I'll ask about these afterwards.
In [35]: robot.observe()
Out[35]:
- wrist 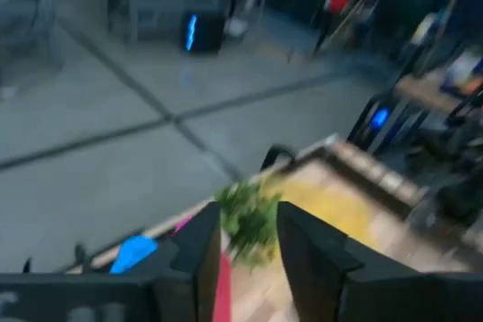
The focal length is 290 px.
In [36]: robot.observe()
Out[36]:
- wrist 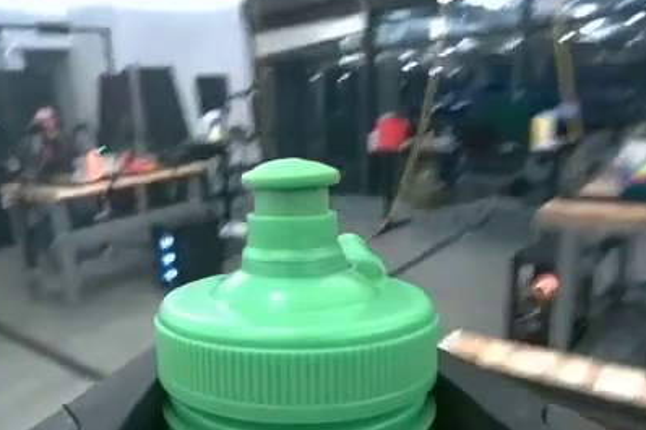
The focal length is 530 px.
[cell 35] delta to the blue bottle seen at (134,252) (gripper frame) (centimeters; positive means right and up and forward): [-11.8, -15.9, 18.7]
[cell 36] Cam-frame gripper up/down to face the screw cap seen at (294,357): up
